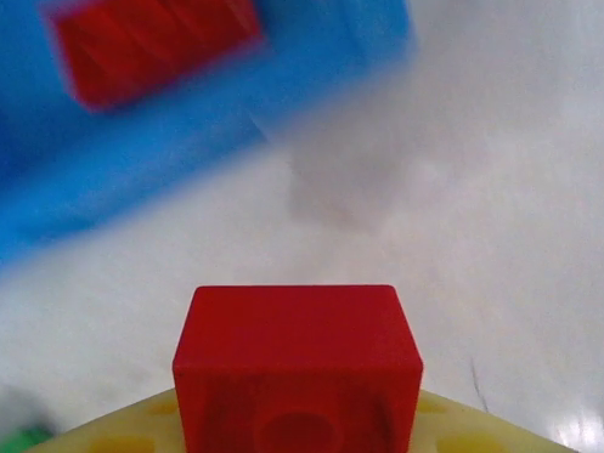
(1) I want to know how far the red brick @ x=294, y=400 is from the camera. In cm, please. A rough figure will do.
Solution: 6 centimetres
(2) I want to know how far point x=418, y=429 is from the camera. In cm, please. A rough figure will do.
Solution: 7 centimetres
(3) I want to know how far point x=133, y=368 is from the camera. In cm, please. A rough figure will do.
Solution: 19 centimetres
